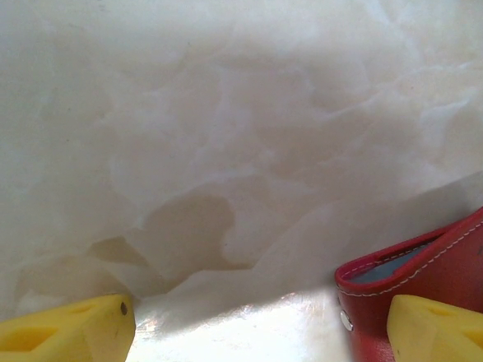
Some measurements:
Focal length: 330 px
| Euclidean distance to the wallet from fingertips | 3 inches |
